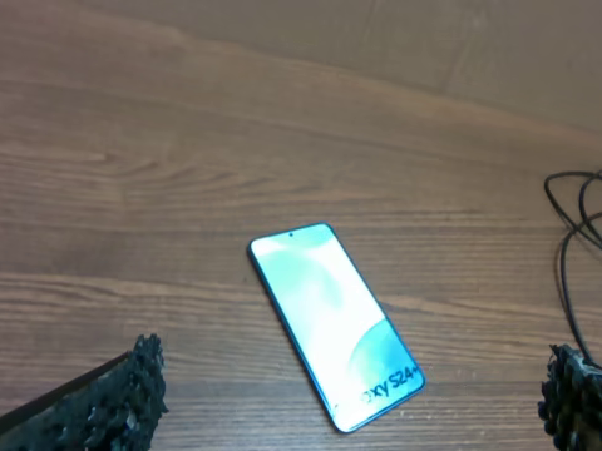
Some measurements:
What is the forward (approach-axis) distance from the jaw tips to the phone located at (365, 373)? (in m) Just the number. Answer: 0.134
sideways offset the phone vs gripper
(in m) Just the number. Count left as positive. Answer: -0.004
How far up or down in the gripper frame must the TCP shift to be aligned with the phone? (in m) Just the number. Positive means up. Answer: -0.141
